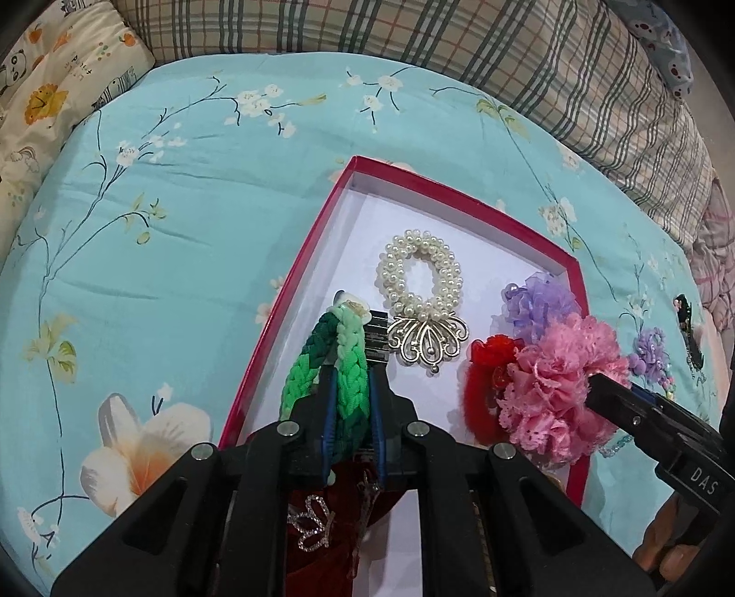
How much farther from the camera is the spot at (268, 121) than the spot at (474, 427)? Use inches.
Approx. 2.2 in.
how far is it the spot at (381, 98) to the spot at (478, 464)
Use inches.
Approx. 11.3 in.
What's the as-the-crow-flies distance from the spot at (474, 427) to the spot at (256, 231)? Use inches.
Approx. 7.0 in.
Not the pixel distance, the real one: how far is the spot at (268, 121) from the spot at (405, 257)? Use inches.
Approx. 6.4 in.
How far does the spot at (478, 464) lie from the point of view of this shot? Use inches.
Approx. 2.5 in.
